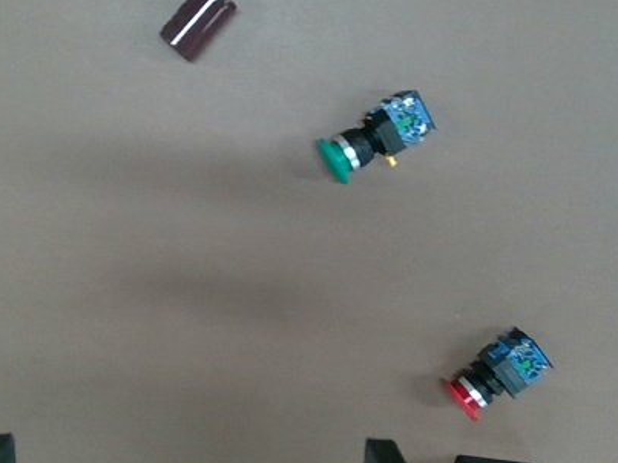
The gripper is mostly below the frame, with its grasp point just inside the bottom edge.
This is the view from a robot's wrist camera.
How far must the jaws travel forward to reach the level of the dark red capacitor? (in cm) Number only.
26.5
